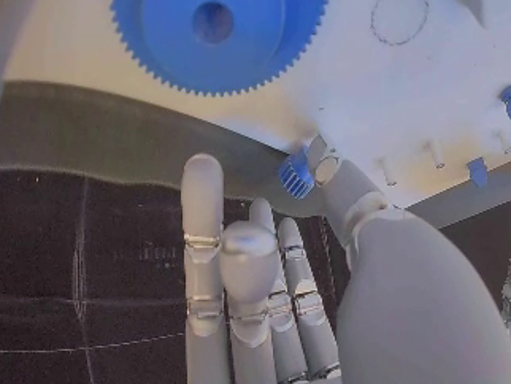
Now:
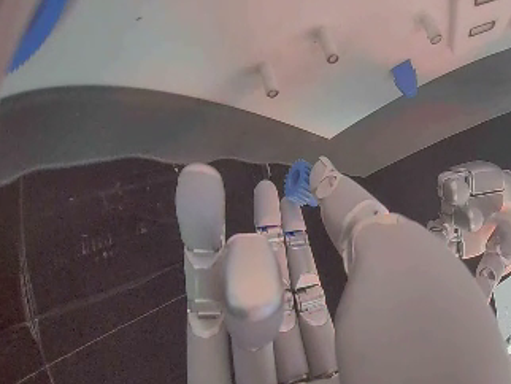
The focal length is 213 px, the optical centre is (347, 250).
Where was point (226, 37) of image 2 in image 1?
[370, 138]
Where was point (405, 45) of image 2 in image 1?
[482, 149]
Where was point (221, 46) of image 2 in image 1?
[364, 143]
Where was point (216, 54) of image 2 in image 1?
[358, 147]
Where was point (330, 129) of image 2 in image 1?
[409, 202]
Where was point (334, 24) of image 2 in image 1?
[441, 138]
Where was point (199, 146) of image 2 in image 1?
[309, 204]
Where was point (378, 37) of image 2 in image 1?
[466, 145]
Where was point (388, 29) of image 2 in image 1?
[474, 140]
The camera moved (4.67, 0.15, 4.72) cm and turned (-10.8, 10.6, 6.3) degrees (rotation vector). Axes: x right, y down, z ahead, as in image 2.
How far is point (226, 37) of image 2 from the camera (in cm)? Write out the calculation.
Match in image 1: (370, 138)
Lens distortion: too large to triangulate
Depth by eye ≈ 8.0 cm
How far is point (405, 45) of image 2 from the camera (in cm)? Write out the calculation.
Match in image 1: (482, 149)
Lens distortion: too large to triangulate
Depth by eye ≈ 14.2 cm
